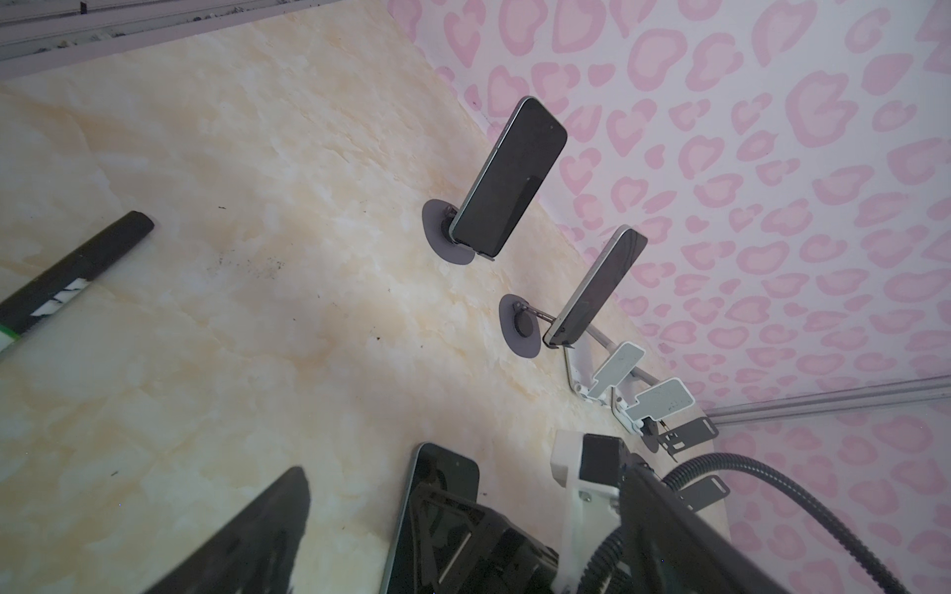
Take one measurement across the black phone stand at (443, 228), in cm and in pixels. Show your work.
Actual size ≈ 8.2 cm
Endpoints: (431, 199), (458, 264)
Apparent size = √((458 − 431)² + (264 − 199)²) = 70 px
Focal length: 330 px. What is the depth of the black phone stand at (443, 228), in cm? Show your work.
Depth = focal length × actual size / apparent size = 330 × 8.2 / 70 = 38.7 cm
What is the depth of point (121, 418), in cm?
17.6
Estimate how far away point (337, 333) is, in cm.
27.3
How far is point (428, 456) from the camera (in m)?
0.279
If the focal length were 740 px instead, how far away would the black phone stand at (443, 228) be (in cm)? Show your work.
Depth = focal length × actual size / apparent size = 740 × 8.2 / 70 = 86.7 cm
